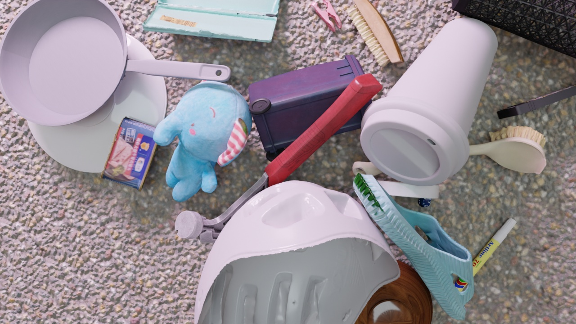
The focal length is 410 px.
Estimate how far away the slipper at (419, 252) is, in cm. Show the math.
Edges: (357, 174), (465, 314)
True size parallel to the image plane ≈ 22.6 cm
Size in the image = √((465 − 357)² + (314 − 174)²) = 177 px
Depth = focal length × true size ÷ size in the image = 410 × 22.6 ÷ 177 = 52.4 cm
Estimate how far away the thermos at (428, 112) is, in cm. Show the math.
Edges: (495, 34), (374, 165)
True size parallel to the image plane ≈ 23.0 cm
Size in the image = √((495 − 374)² + (165 − 34)²) = 178 px
Depth = focal length × true size ÷ size in the image = 410 × 23.0 ÷ 178 = 53.0 cm
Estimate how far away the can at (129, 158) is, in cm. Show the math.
Edges: (144, 123), (121, 184)
True size parallel to the image plane ≈ 9.6 cm
Size in the image = √((144 − 121)² + (184 − 123)²) = 65 px
Depth = focal length × true size ÷ size in the image = 410 × 9.6 ÷ 65 = 60.6 cm
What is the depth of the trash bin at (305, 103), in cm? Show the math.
Edges: (250, 112), (363, 71)
True size parallel to the image plane ≈ 16.8 cm
Size in the image = √((363 − 250)² + (112 − 71)²) = 120 px
Depth = focal length × true size ÷ size in the image = 410 × 16.8 ÷ 120 = 57.4 cm
